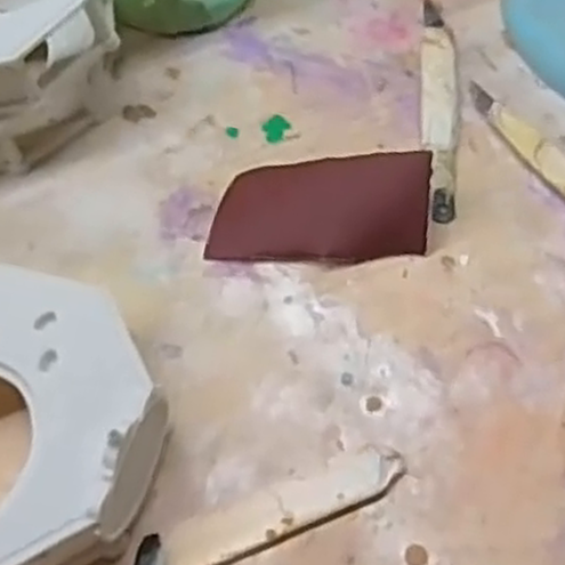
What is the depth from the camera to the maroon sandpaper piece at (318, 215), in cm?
40.0
